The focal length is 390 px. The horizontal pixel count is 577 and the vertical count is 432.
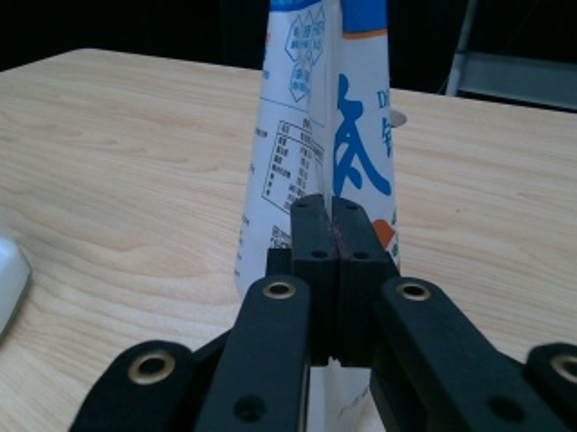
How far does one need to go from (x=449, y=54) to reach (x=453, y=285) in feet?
5.091

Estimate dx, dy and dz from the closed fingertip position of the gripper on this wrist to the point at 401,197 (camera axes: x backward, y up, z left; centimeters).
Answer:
(-16.6, 2.0, -7.0)

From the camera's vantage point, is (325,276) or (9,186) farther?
(9,186)

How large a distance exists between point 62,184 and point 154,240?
0.118m

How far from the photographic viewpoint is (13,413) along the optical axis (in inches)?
6.49

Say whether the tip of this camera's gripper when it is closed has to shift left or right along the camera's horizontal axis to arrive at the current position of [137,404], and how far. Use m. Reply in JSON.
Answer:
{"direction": "left", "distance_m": 0.029}

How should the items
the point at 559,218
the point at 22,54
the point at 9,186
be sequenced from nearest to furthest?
the point at 559,218, the point at 9,186, the point at 22,54

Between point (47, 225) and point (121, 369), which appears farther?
point (47, 225)

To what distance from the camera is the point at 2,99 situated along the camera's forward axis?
0.477 meters

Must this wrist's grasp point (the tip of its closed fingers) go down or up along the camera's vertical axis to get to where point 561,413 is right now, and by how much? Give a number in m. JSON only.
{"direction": "down", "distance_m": 0.020}

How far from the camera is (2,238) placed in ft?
0.706

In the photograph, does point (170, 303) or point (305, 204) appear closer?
point (305, 204)

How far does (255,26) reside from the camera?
1.415m

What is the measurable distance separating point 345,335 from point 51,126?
1.411 feet

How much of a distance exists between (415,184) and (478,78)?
139.8 cm

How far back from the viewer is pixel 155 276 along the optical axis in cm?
22.6

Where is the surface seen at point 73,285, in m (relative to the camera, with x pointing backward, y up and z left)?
(-0.223, -0.040, 0.122)

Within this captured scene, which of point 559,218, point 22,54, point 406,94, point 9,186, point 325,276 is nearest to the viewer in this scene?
point 325,276

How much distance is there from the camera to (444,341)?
0.195 feet

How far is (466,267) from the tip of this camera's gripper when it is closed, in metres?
0.144

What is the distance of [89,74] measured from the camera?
0.540 m

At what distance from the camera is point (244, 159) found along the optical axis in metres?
0.332

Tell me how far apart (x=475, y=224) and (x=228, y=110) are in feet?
0.901

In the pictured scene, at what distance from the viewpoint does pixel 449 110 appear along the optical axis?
39.6 cm

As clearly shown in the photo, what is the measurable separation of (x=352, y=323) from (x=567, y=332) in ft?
0.533

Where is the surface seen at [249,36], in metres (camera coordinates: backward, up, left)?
(-1.435, 0.659, 0.142)

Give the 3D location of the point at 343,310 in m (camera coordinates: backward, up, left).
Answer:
(-0.080, -0.019, -0.011)
